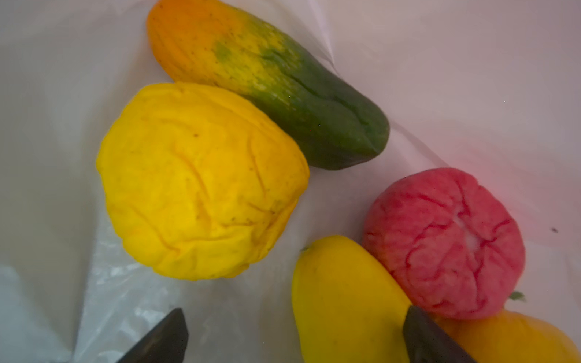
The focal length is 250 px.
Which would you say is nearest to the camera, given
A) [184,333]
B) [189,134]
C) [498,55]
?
[189,134]

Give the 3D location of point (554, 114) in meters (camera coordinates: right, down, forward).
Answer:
(0.303, -0.071, 0.281)

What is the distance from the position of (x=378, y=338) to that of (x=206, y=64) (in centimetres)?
12.5

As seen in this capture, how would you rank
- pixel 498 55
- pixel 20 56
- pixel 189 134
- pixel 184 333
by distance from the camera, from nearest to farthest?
pixel 189 134 < pixel 184 333 < pixel 20 56 < pixel 498 55

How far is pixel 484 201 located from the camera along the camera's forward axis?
121 mm

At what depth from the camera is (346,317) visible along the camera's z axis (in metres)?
0.098

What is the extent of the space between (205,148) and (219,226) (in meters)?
0.022

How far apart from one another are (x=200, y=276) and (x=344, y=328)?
5.9 cm

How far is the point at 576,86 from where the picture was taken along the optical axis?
31.6 centimetres

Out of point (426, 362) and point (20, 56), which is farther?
point (20, 56)

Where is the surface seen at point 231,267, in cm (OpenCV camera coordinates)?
(-1.9, 2.7, 8.2)

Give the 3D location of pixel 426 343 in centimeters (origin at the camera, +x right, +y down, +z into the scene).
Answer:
(4.3, 4.8, 7.8)

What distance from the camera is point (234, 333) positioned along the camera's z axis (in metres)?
0.121

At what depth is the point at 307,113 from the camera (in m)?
0.109

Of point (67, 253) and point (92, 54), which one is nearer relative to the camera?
point (67, 253)

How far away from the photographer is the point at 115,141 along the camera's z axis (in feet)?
0.254

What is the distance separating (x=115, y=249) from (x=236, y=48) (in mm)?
100

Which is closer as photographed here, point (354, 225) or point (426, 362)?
point (426, 362)

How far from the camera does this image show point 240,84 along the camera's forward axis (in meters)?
0.106

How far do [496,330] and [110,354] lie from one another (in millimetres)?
165

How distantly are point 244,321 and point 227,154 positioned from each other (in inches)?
3.48

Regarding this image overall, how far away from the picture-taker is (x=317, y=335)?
102 mm

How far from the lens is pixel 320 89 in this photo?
0.113 m
